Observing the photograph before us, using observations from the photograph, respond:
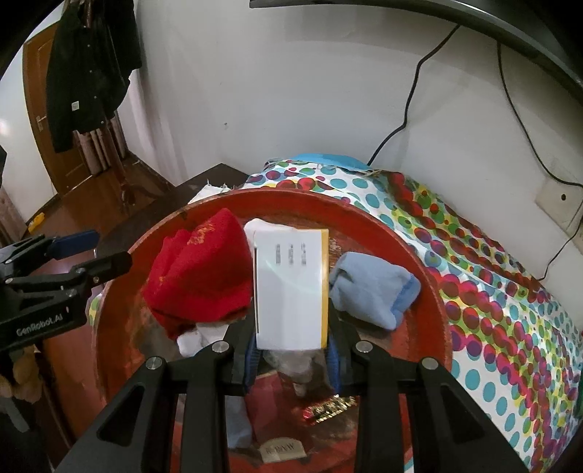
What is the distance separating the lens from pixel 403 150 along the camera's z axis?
1.036 feet

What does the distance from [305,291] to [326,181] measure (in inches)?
9.91

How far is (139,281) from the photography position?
8.18 inches

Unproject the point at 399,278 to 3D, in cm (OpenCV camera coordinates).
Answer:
(9.7, 2.8, 18.2)

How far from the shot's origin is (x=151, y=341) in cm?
17.3

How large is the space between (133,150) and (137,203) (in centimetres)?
110.1

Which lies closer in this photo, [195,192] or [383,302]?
[383,302]

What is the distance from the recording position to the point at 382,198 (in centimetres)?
30.6

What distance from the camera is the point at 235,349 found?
77 mm

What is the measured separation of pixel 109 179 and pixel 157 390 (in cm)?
246.9

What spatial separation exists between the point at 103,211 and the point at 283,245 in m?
1.897

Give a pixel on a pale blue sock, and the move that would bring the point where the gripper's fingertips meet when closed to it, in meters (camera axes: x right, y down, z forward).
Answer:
[371, 289], offset (0.064, -0.002, 0.042)

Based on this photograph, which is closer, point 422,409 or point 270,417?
point 422,409

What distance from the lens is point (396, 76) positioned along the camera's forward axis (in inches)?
9.44

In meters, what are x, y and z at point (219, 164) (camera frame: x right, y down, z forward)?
(-0.234, -0.273, 0.682)

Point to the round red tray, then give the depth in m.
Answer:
(433, 309), 0.171 m

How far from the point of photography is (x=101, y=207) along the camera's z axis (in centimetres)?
130.9

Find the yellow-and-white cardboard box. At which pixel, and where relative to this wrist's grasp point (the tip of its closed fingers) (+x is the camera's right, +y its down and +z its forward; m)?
(289, 287), offset (-0.001, -0.021, -0.043)

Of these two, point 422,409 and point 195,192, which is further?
point 195,192

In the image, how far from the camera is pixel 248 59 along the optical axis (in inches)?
14.93
